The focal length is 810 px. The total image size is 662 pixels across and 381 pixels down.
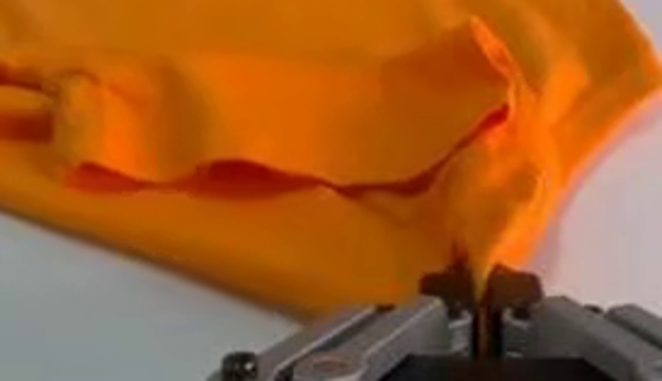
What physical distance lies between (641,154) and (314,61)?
13.7 cm

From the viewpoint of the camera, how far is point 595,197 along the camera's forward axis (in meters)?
0.28

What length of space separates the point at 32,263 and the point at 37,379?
3.9 cm

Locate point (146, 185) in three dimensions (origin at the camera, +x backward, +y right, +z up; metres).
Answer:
(-0.270, -0.058, 0.002)

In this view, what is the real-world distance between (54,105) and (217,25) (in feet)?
0.28

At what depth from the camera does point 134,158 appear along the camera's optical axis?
27.3cm

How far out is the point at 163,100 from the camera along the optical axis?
289 millimetres

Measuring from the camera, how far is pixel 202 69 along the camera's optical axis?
292 millimetres

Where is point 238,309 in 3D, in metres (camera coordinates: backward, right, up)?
(-0.262, -0.028, -0.036)

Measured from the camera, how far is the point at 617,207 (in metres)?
0.28

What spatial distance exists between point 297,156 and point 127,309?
0.263ft

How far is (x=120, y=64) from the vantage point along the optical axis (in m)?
0.30

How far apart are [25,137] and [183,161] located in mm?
56

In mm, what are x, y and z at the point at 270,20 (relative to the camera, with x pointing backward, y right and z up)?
(-352, -26, 75)

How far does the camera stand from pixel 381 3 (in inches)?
14.50

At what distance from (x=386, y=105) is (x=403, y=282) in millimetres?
68

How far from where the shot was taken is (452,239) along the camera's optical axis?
26.5 cm

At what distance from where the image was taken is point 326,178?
0.921 feet
